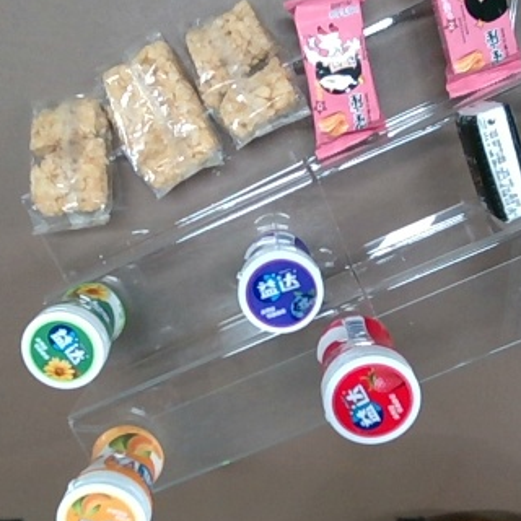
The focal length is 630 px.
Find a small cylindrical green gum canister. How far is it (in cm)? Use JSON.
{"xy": [72, 339], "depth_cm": 41.0}
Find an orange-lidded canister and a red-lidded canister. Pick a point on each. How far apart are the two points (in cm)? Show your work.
Orange-lidded canister: at (108, 507), depth ≈ 37.2 cm
Red-lidded canister: at (368, 389), depth ≈ 34.8 cm
Difference in the image plane ≈ 16.7 cm
Depth difference = 37.2 - 34.8 = 2.4 cm
Straight-line distance = sqrt(difference in the image plane^2 + depth difference^2) = sqrt(16.7^2 + 2.4^2) = 16.9 cm
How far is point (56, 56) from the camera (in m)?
0.524
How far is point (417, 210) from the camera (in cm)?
55.1
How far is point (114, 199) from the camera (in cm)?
54.1
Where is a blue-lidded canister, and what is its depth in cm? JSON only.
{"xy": [280, 282], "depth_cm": 39.8}
